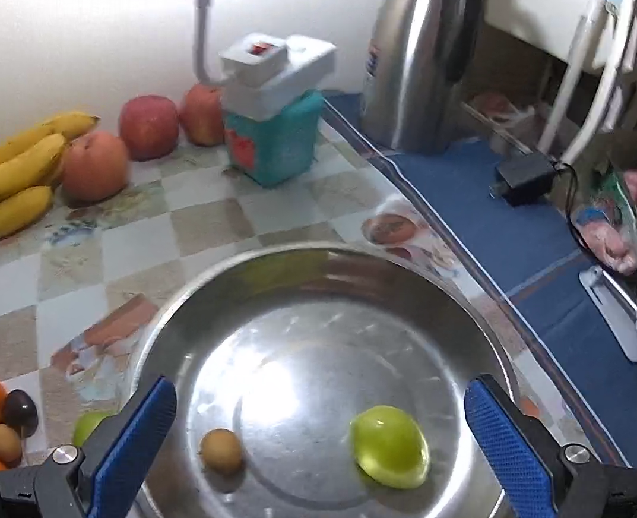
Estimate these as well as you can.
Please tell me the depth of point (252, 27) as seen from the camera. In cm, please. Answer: It's roughly 41 cm from the lens.
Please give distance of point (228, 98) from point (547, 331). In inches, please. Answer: Best guess: 13 in.
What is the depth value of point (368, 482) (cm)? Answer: Somewhere near 18 cm.
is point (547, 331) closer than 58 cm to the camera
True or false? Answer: true
